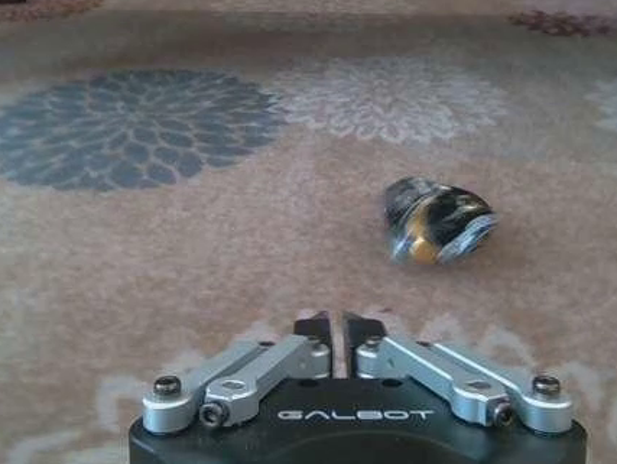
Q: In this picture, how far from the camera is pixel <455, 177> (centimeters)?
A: 58.2 centimeters
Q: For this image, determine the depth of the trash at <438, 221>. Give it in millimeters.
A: 442 millimeters
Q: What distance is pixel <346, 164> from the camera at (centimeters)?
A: 60.5 centimeters
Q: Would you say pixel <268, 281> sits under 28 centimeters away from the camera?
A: No
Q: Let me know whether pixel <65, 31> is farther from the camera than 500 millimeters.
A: Yes
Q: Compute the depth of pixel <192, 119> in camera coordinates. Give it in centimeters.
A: 70.2 centimeters
